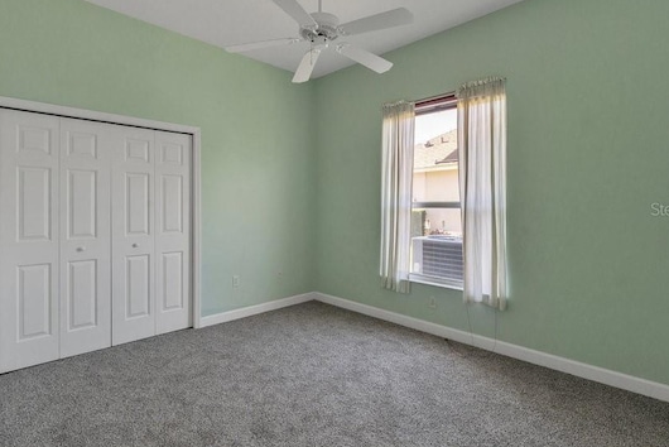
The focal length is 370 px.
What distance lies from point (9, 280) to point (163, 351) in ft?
4.24

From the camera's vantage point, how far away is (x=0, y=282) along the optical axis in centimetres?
275

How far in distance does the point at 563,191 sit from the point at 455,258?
1.16 metres

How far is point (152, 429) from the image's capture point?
2.18 metres

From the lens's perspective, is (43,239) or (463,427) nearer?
(463,427)

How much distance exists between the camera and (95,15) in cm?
311

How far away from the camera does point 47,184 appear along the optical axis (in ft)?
9.68

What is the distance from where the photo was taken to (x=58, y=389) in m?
2.60

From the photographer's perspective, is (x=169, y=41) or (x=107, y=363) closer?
(x=107, y=363)

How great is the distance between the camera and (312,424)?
7.42ft

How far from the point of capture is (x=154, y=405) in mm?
2424

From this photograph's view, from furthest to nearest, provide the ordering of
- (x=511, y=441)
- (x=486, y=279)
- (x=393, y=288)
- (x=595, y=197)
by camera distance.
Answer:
(x=393, y=288) > (x=486, y=279) > (x=595, y=197) > (x=511, y=441)

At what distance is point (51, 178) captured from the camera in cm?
297

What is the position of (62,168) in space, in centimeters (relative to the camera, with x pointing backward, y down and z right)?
(-302, -46, -227)

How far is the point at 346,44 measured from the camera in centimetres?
238

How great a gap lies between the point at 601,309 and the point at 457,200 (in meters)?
1.43

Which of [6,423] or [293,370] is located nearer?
[6,423]

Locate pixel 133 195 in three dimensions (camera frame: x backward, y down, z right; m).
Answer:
(-3.45, -0.27, -1.90)

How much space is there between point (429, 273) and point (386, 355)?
106cm

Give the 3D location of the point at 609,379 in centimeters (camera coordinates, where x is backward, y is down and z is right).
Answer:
(-279, 111, 197)

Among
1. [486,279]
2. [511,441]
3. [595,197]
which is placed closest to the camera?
[511,441]

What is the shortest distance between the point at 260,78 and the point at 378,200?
202cm

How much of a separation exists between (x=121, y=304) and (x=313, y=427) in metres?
2.25
